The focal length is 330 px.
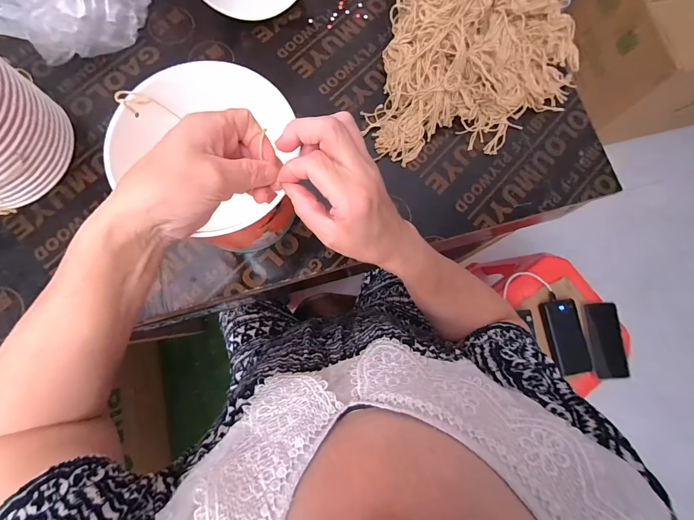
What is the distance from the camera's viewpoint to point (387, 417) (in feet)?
0.801

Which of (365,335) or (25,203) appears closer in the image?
(365,335)

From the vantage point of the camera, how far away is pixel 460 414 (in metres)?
0.245

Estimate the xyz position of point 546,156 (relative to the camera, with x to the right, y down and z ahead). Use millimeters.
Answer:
(271, -140, 442)

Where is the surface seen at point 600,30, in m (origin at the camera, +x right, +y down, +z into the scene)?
(0.890, -0.804, 1.143)

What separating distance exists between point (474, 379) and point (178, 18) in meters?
0.603

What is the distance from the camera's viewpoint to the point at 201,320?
1189 millimetres

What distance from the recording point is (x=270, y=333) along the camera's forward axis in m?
0.639

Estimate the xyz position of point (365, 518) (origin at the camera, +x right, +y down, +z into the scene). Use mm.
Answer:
(11, 149, 188)

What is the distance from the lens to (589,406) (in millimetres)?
245

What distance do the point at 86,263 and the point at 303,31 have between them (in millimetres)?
434

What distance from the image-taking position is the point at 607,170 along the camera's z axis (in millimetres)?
436

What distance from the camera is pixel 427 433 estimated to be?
0.761ft

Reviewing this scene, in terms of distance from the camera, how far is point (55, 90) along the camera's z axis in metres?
0.440

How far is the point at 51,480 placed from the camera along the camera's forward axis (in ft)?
0.690

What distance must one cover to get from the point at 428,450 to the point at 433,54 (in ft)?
1.424

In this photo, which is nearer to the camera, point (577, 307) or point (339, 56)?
point (339, 56)

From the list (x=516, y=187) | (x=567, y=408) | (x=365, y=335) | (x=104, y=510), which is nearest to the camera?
(x=104, y=510)

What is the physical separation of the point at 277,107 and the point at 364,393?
10.36 inches

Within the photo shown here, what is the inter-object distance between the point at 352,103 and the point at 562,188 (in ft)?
1.002

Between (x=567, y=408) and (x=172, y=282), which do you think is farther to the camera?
(x=172, y=282)

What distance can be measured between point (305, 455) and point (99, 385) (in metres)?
0.189

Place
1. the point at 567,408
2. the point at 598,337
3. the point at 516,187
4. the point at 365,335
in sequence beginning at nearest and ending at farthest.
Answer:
1. the point at 567,408
2. the point at 365,335
3. the point at 516,187
4. the point at 598,337
